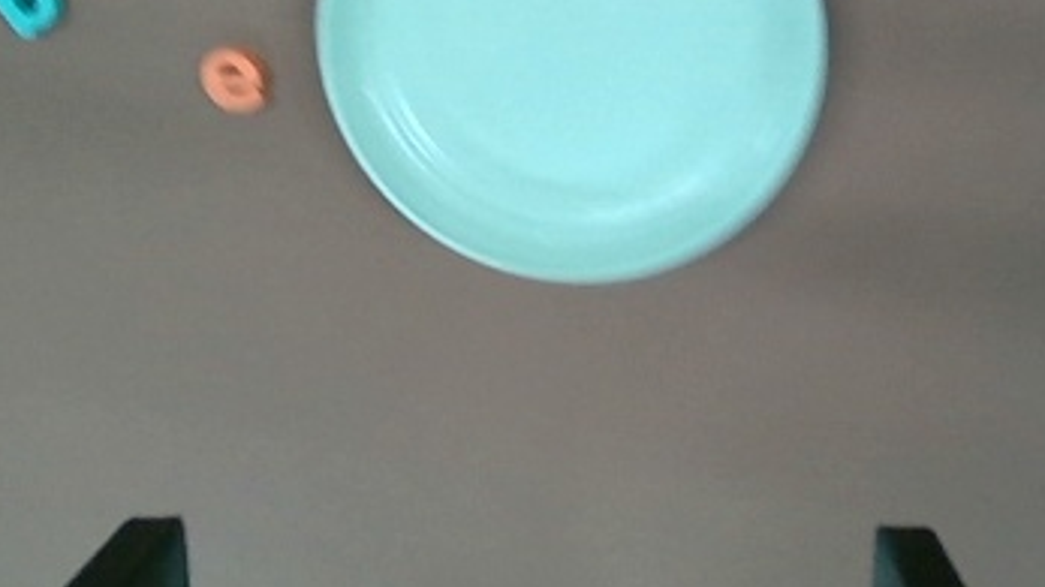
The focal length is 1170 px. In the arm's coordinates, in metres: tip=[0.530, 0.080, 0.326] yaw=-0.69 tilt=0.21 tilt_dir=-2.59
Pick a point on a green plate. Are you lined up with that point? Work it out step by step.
Green plate: pixel (573, 16)
Spot straight below the gripper: (638, 24)
Error right in the picture ≈ -0.026 m
Error up in the picture ≈ 0.003 m
Picture right, in the arm's axes = (cos(yaw), sin(yaw)) = (cos(-0.69), sin(-0.69)) = (0.771, -0.637)
Picture up, in the arm's axes = (-sin(yaw), cos(yaw)) = (0.637, 0.771)
Move = error right * picture right + error up * picture up = -0.026 * (0.771, -0.637) + 0.003 * (0.637, 0.771) = (-0.018, 0.019) m
Target = tip + move = (0.530, 0.080) + (-0.018, 0.019) = (0.512, 0.099) m
Distance to move = sqrt((-0.018)^2 + 0.019^2) = 0.026 m
Lined up (within 0.02 m)? 0.026 >= 0.02, so no
